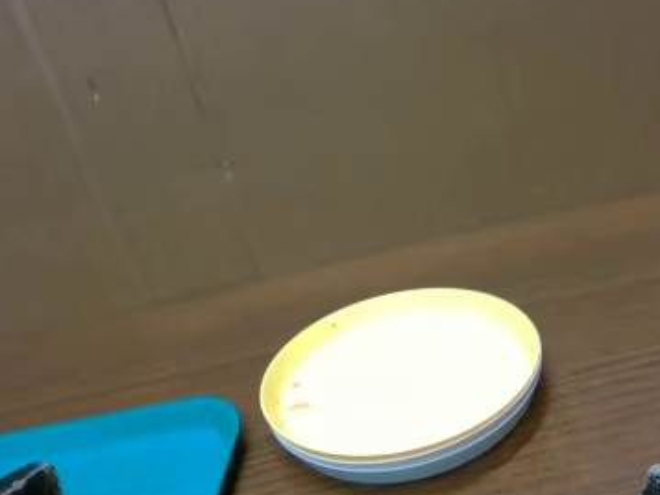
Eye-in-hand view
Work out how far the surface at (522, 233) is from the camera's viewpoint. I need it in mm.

The surface at (522, 233) lies at roughly 572 mm from the camera.

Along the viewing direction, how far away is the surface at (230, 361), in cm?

Measured from the camera, the surface at (230, 361) is 51.3 cm away.

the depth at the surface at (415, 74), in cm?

The surface at (415, 74) is at a depth of 55.7 cm.

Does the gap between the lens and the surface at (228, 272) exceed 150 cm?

No.

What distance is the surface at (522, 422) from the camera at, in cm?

The depth of the surface at (522, 422) is 34.7 cm.

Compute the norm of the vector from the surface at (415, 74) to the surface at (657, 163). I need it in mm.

The distance separating the surface at (415, 74) and the surface at (657, 163) is roughly 247 mm.

